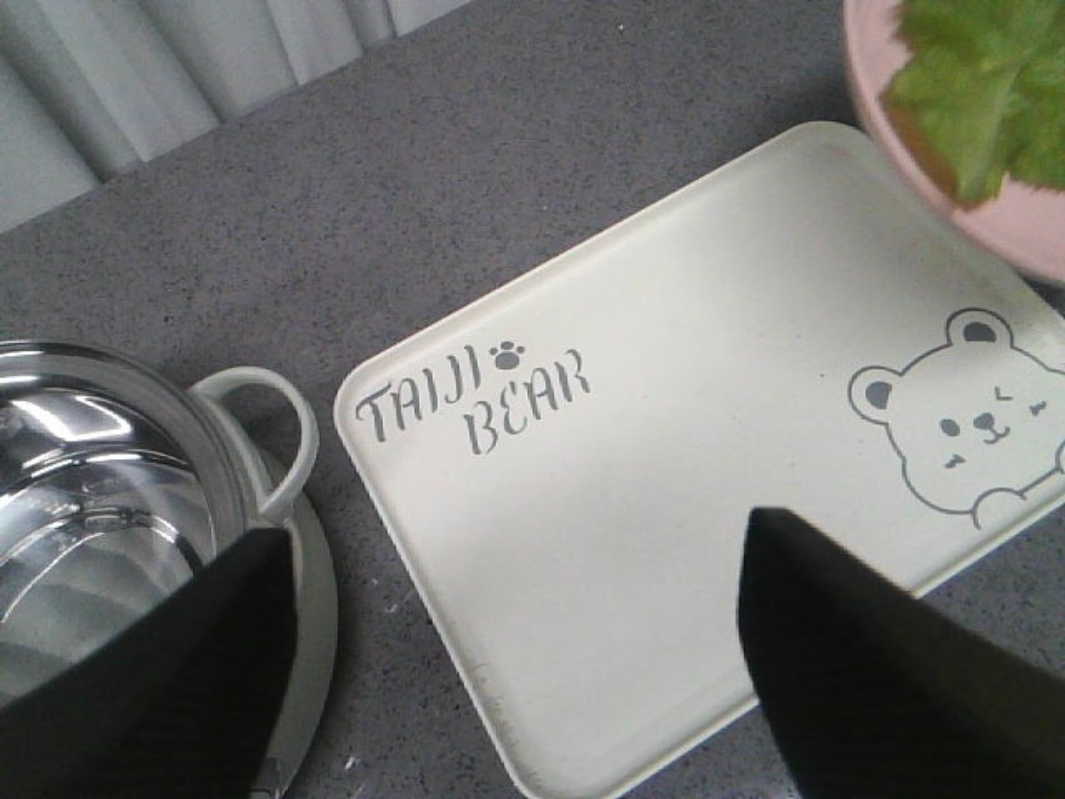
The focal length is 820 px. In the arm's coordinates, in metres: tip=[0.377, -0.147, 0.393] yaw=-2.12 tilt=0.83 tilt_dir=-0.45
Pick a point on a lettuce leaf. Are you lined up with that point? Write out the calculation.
Lettuce leaf: at (982, 84)
Where the gripper would land if lowered vertically: (571, 699)
Gap right in the image ≈ 0.182 m
Gap up in the image ≈ 0.227 m
Image right, in the arm's axes = (cos(yaw), sin(yaw)) = (cos(-2.12), sin(-2.12)) = (-0.522, -0.853)
Image up, in the arm's axes = (-sin(yaw), cos(yaw)) = (0.853, -0.522)
Move = gap right × image right + gap up × image up = 0.182 × (-0.522, -0.853) + 0.227 × (0.853, -0.522) = (0.099, -0.274) m
New position = tip + move = (0.377, -0.147) + (0.099, -0.274) = (0.476, -0.421) m
Length of the move = √(0.099² + (-0.274)²) = 0.291 m
Lined up (within 0.02 m)? 0.291 ≥ 0.02, so no
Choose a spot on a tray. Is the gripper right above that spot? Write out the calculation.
Tray: at (782, 337)
Where the gripper would land if lowered vertically: (571, 699)
Gap right in the image ≈ 0.129 m
Gap up in the image ≈ 0.195 m
Image right, in the arm's axes = (cos(yaw), sin(yaw)) = (cos(-2.12), sin(-2.12)) = (-0.522, -0.853)
Image up, in the arm's axes = (-sin(yaw), cos(yaw)) = (0.853, -0.522)
Move = gap right × image right + gap up × image up = 0.129 × (-0.522, -0.853) + 0.195 × (0.853, -0.522) = (0.099, -0.212) m
New position = tip + move = (0.377, -0.147) + (0.099, -0.212) = (0.476, -0.359) m
Length of the move = √(0.099² + (-0.212)²) = 0.234 m
Lined up (within 0.02 m)? 0.234 ≥ 0.02, so no
